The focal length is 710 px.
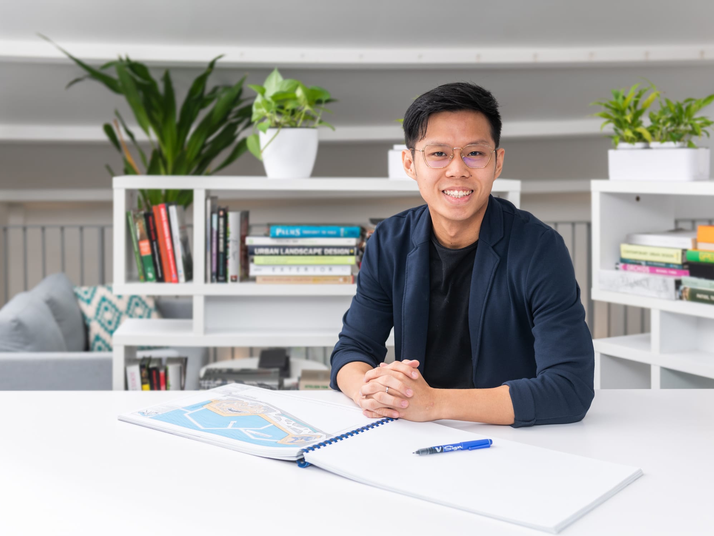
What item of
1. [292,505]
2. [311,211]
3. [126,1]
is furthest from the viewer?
[311,211]

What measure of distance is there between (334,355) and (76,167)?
3610 millimetres

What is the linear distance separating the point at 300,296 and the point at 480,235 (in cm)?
117

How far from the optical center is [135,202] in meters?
2.77

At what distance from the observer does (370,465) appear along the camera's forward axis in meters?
0.91

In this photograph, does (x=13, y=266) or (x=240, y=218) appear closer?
(x=240, y=218)

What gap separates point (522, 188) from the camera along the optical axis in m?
4.48

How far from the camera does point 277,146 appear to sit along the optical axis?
2.31 metres

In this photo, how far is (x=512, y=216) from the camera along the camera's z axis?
143 cm

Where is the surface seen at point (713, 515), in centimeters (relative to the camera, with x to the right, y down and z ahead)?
(40, 28, 79)

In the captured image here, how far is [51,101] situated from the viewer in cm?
388

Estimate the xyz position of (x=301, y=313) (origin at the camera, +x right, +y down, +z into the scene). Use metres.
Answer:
(-0.19, 0.16, 2.48)

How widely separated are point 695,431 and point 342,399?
22.4 inches

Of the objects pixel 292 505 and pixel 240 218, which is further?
pixel 240 218

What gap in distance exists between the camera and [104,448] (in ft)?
3.31

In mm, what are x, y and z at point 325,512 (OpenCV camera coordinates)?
(-36, 278, 808)

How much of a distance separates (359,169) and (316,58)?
3.39 ft

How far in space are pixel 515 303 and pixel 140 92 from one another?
2897mm

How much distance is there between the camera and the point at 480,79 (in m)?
3.82

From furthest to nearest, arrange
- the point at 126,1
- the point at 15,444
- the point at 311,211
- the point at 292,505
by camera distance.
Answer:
the point at 311,211 > the point at 126,1 > the point at 15,444 > the point at 292,505

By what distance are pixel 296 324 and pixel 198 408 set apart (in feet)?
4.31

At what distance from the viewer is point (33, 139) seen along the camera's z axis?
4087mm

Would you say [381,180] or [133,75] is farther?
[133,75]
